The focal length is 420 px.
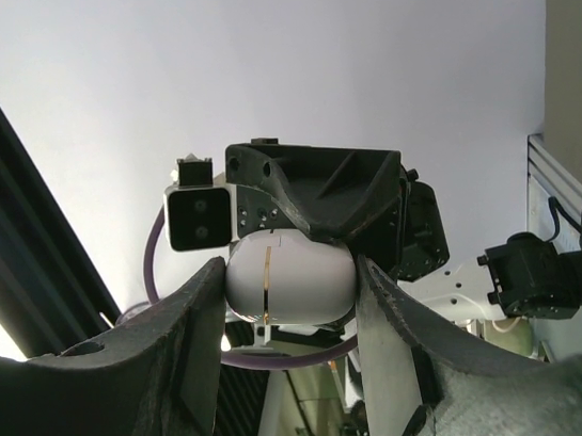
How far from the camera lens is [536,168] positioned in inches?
26.82

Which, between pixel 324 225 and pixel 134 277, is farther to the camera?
pixel 134 277

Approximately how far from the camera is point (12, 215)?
7.654 feet

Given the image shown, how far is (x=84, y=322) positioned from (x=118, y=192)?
2.091 metres

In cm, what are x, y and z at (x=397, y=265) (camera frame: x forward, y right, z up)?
(22.3, 5.7, -2.6)

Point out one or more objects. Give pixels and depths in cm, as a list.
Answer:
- case (291, 279): 13.6 cm

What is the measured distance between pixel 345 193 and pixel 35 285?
2.619 m

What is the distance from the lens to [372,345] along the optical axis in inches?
4.35

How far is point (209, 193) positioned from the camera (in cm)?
27.7

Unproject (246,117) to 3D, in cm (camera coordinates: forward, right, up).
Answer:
(72.5, -7.7, 17.4)

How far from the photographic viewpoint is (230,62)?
677 mm

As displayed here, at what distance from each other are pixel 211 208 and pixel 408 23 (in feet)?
1.628

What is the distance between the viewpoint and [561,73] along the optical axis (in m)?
0.534

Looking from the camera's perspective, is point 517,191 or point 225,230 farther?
point 517,191

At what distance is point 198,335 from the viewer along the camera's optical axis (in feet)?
0.305

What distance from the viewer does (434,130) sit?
698mm

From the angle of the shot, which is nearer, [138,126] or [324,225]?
[324,225]

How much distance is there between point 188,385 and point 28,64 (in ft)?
2.700
